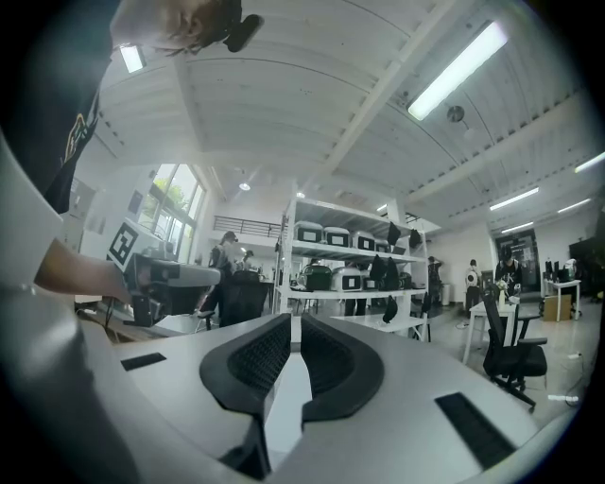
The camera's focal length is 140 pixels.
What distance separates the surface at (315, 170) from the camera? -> 7 feet.
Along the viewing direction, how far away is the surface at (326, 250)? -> 4 feet.
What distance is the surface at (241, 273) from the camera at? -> 5 feet.
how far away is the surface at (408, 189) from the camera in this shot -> 8 feet.
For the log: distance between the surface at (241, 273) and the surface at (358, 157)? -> 7 feet.
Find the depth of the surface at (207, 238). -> 18 feet.
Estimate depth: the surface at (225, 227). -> 19 feet.
